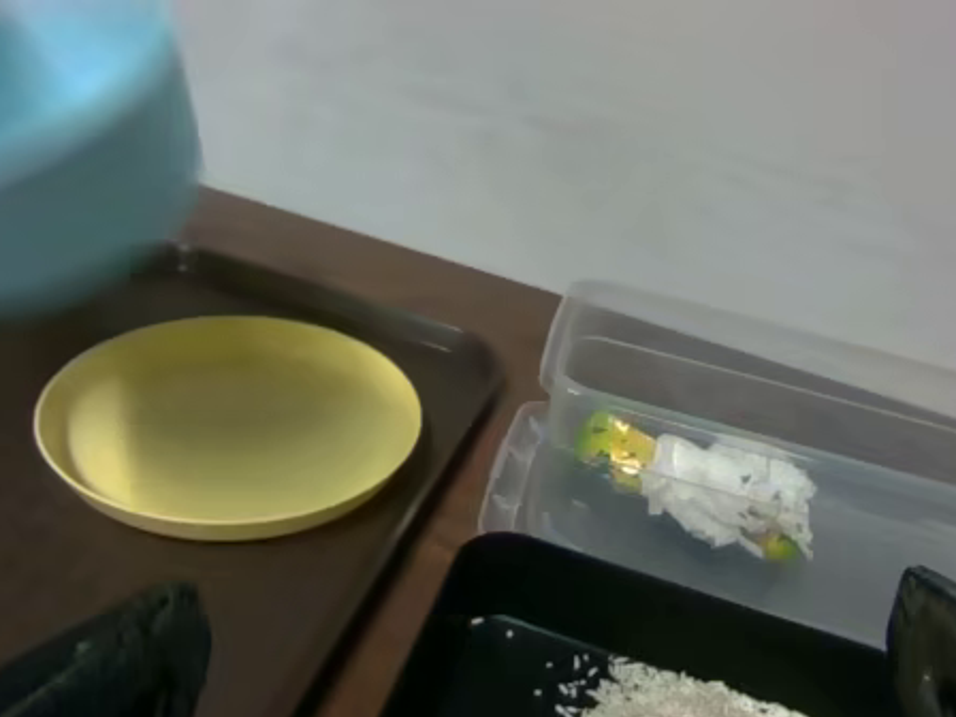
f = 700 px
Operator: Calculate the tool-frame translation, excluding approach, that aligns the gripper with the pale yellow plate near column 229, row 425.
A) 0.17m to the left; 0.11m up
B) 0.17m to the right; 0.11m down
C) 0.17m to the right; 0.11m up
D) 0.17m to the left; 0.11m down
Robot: D
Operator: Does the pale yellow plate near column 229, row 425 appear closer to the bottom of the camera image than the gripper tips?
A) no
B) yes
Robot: A
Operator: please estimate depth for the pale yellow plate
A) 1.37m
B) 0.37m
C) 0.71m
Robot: B
